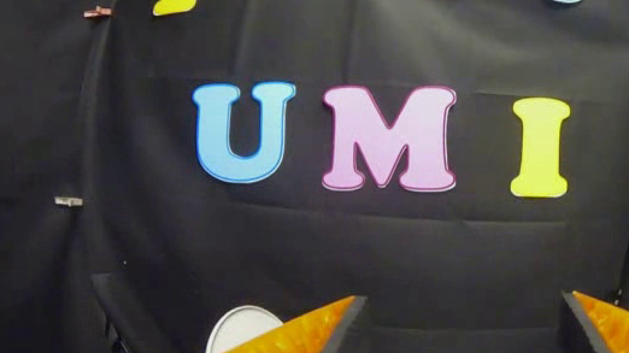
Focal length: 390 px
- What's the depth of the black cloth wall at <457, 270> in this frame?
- I'd say 40.1 inches.
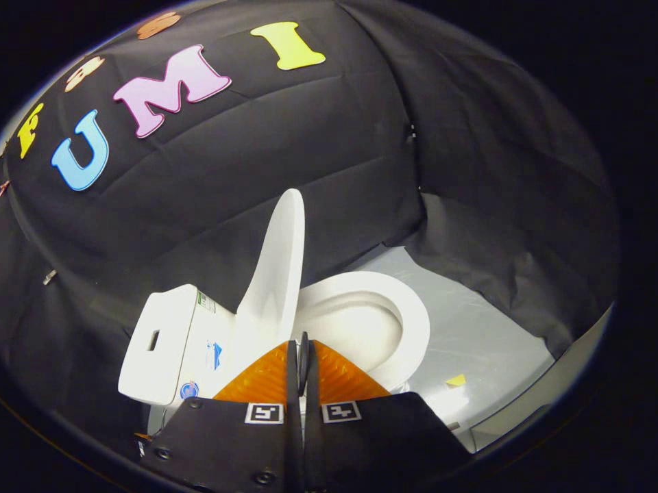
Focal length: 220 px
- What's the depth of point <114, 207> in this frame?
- I'd say 21.4 inches.
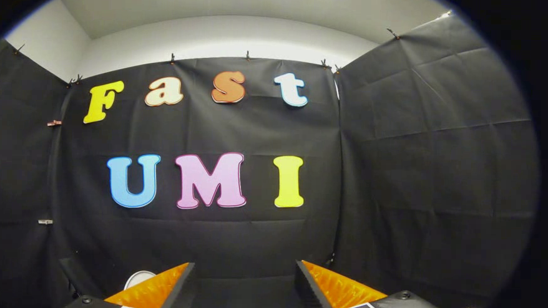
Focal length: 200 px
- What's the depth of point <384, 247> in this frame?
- I'd say 31.9 inches.
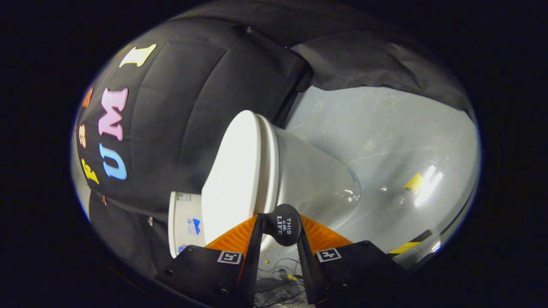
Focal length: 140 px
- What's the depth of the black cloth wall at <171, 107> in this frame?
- I'd say 21.5 inches.
